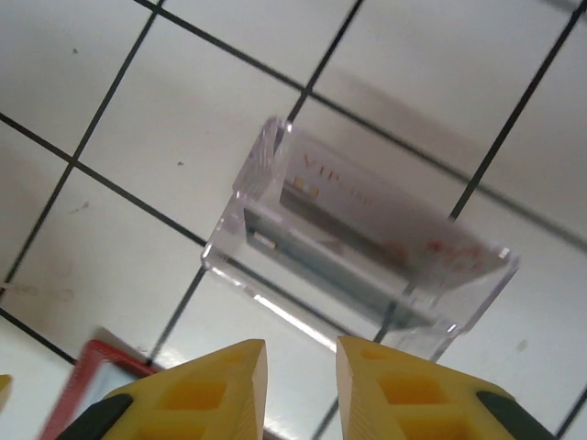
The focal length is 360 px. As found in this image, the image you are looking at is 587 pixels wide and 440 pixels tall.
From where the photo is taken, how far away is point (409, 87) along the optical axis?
0.618 feet

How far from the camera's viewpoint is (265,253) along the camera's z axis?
0.196 metres

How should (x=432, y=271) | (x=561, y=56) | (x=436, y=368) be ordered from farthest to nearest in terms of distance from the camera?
(x=561, y=56)
(x=432, y=271)
(x=436, y=368)

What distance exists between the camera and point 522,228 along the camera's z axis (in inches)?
7.14

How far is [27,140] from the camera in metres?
0.213

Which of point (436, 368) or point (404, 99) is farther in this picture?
point (404, 99)

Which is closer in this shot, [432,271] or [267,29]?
[432,271]

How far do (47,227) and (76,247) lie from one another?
0.022m

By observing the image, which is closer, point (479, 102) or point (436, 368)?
point (436, 368)

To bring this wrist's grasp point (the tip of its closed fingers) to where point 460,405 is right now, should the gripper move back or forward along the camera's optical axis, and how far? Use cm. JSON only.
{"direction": "back", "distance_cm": 3.5}

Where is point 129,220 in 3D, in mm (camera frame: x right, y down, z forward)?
(-93, -2, 206)

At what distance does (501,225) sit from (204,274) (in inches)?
6.21

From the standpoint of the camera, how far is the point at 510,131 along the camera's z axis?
0.599 feet

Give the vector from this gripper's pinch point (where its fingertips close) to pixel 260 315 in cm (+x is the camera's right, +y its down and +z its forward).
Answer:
(-2.0, 1.5, 10.3)

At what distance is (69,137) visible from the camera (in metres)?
0.210

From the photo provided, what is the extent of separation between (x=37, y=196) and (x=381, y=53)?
212 millimetres

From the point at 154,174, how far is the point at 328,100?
10.5cm

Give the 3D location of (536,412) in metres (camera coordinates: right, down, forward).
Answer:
(0.122, 0.095, 0.180)

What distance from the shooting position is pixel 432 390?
6.7cm

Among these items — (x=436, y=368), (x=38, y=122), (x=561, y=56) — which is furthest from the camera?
(x=38, y=122)

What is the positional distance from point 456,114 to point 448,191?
40 millimetres

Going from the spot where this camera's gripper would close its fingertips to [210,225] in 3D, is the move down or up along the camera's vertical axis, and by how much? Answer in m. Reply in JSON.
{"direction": "up", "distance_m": 0.033}

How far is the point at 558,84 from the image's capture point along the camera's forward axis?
0.180m

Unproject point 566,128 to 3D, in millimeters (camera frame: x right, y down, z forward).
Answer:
(137, -48, 180)

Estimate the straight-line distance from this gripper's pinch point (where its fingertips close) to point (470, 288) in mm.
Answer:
83

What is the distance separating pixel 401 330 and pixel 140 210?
155 mm

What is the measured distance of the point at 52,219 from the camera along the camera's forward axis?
211mm
